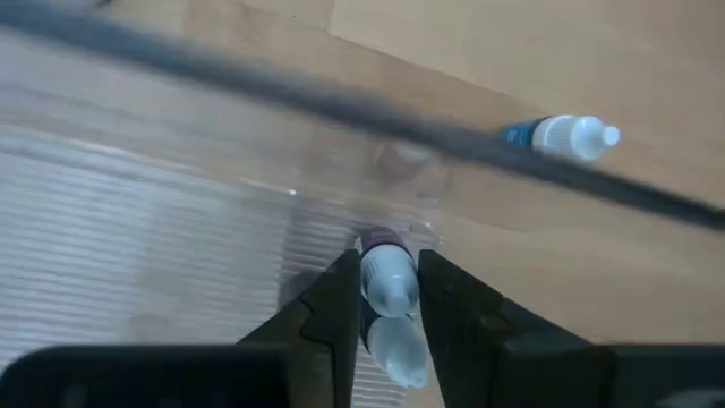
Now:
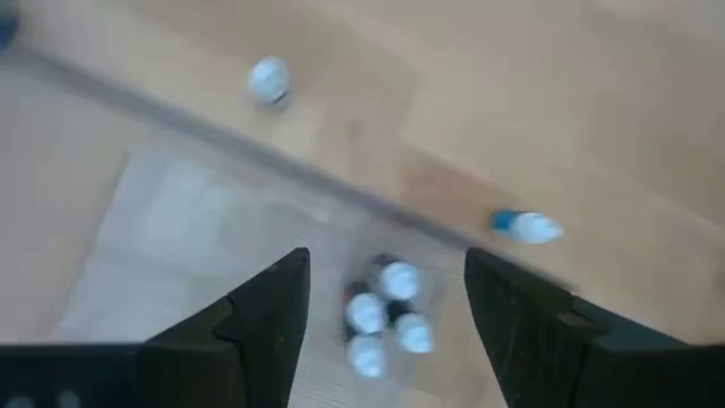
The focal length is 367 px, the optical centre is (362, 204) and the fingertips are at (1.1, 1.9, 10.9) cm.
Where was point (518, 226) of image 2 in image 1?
[547, 142]
